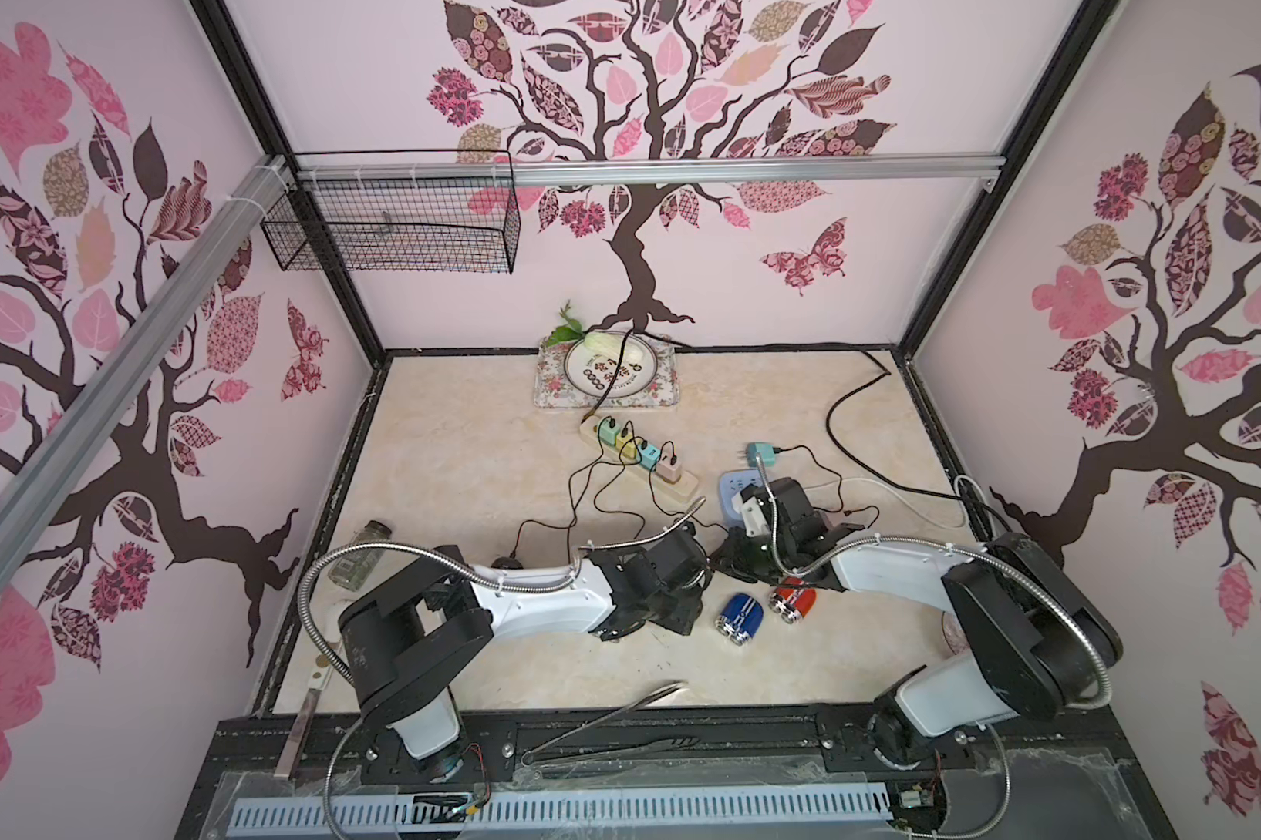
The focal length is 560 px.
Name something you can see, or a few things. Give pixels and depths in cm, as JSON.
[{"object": "yellow USB charger on strip", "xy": [627, 451], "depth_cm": 99.2}, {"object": "thin black strip cable", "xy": [635, 333], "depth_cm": 123.3}, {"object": "pale green vegetable", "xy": [599, 341], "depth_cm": 118.7}, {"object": "metal tongs", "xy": [540, 751], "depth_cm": 74.0}, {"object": "green leaf sprig", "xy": [571, 330], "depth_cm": 120.6}, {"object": "black wire basket", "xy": [388, 210], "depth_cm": 95.5}]
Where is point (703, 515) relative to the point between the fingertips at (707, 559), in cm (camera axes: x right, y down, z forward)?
0.4, -5.8, 7.0
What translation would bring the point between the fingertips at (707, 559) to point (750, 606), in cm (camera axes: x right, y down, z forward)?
5.4, 5.4, -6.7
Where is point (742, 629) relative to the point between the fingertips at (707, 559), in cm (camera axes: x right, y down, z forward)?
3.8, 7.9, -8.6
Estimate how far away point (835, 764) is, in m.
0.736
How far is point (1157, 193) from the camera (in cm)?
70.1
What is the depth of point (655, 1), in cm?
77.2
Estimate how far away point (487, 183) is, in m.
0.931
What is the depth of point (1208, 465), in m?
0.646
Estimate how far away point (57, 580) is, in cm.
56.1
